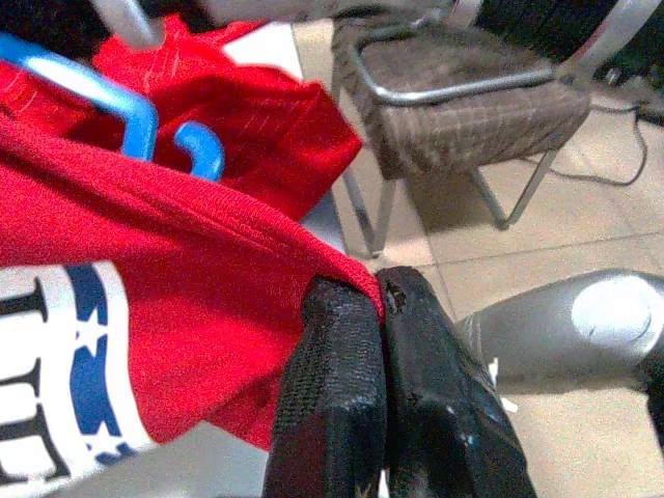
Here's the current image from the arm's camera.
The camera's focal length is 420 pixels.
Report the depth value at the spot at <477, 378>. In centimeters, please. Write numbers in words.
six centimetres

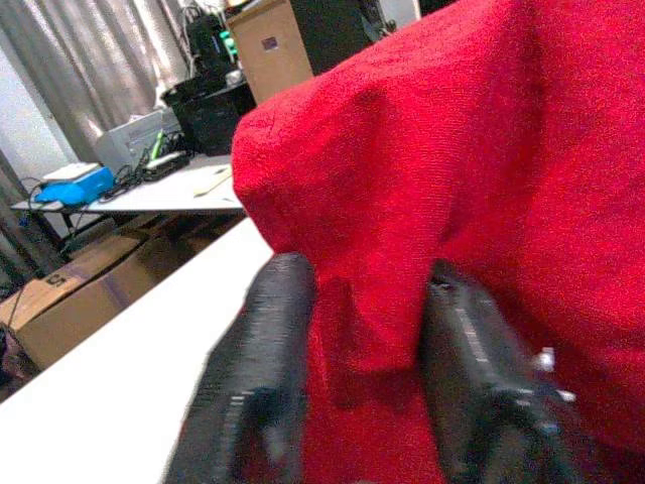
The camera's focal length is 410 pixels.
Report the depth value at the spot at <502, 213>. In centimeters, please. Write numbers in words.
nine centimetres

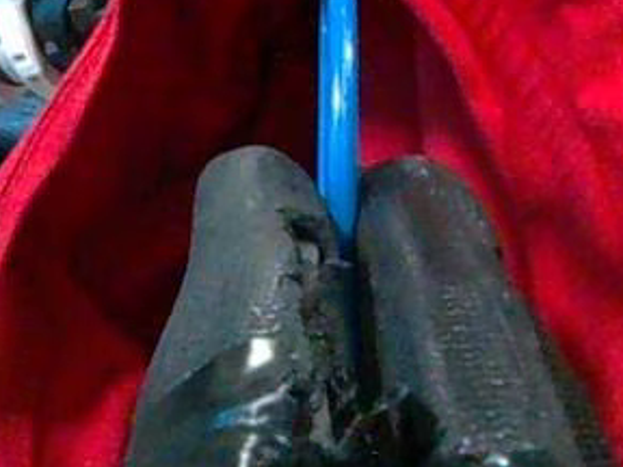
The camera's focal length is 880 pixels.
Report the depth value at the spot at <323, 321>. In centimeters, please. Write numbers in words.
seven centimetres

